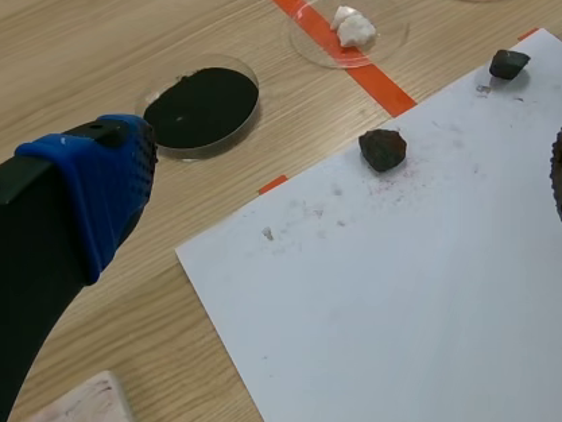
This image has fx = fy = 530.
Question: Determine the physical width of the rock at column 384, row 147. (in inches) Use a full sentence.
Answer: To grasp the rock at column 384, row 147, the gripper must open about 1.0 in.

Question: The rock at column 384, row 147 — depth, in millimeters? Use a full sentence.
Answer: The rock at column 384, row 147 is at a depth of 321 mm.

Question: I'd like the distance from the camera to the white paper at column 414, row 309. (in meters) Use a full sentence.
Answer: The depth of the white paper at column 414, row 309 is 0.273 m.

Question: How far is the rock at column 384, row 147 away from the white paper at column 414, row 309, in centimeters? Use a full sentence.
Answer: A straight line from the rock at column 384, row 147 to the white paper at column 414, row 309 would be 9.6 cm long.

